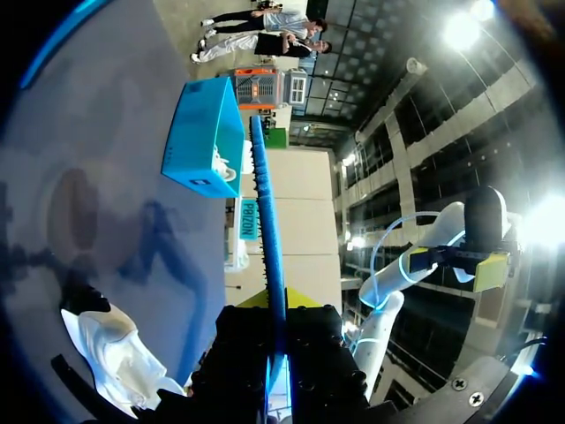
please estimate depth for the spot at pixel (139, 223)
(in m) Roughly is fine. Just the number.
0.31
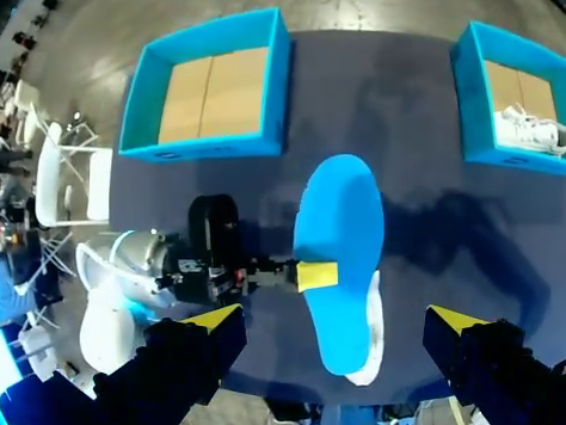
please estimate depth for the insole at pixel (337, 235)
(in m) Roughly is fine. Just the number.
0.24
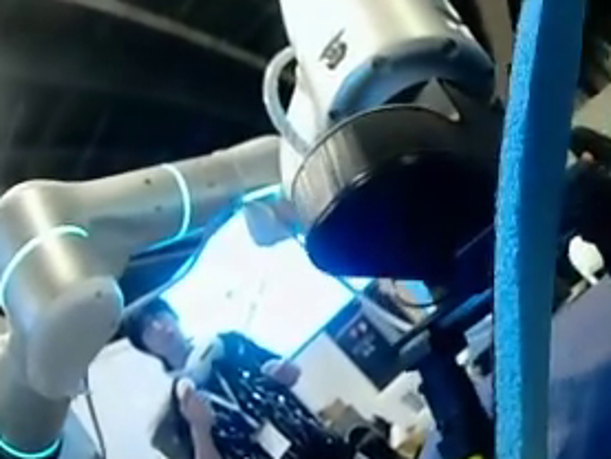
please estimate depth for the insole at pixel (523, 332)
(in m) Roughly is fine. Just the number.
0.08
